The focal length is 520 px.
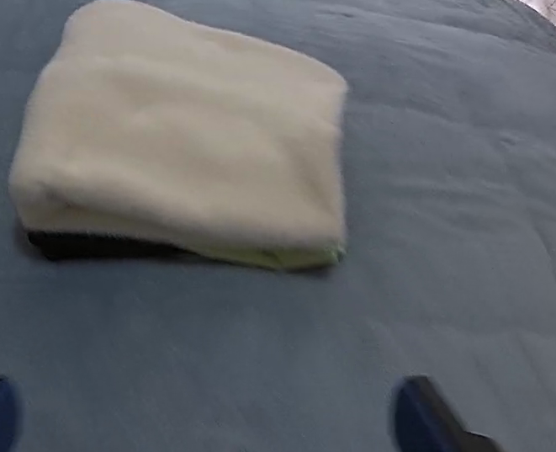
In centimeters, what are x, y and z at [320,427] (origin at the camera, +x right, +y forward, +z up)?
(3.1, 32.5, -13.2)

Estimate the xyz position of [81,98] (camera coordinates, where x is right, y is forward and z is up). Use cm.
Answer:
(-15.5, 38.3, 10.3)

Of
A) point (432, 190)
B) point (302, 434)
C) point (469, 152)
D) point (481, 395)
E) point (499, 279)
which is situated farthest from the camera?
point (469, 152)

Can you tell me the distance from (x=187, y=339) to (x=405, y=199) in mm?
282

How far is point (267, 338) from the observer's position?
37.2 centimetres

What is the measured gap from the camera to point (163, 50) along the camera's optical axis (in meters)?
0.464

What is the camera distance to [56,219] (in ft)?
1.213

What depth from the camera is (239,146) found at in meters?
0.430

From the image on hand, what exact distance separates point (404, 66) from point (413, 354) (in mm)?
520

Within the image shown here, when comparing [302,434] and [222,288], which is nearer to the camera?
[302,434]

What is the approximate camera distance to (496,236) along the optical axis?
0.513 metres

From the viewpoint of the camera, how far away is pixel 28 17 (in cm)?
74.0

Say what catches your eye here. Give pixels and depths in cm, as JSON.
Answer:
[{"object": "folded cream garment", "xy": [186, 127], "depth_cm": 41.7}, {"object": "blue bed", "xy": [495, 262], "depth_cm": 48.2}]

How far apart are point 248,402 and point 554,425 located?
0.245 metres

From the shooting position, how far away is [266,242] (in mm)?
413

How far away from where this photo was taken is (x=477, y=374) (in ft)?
1.238

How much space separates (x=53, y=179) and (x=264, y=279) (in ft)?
0.600

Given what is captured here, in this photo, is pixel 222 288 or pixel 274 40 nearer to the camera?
pixel 222 288
